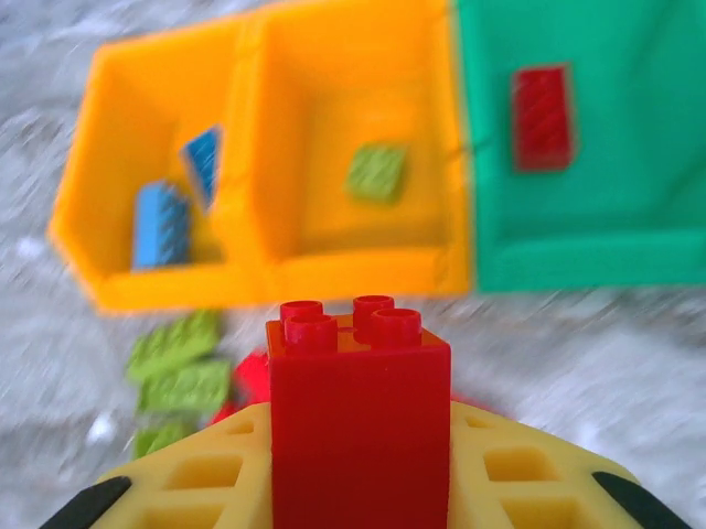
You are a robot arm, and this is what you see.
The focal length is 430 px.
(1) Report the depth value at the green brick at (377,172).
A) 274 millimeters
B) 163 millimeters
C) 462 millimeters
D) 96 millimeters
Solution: A)
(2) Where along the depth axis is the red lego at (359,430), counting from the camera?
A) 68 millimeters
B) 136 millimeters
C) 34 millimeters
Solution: A)
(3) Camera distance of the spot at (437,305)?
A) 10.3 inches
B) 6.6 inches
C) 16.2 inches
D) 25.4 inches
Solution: A)
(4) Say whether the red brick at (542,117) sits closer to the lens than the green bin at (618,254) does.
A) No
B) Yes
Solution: A)
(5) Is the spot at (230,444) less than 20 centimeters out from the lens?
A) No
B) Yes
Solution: B)
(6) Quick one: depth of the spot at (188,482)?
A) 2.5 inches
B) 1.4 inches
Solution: A)
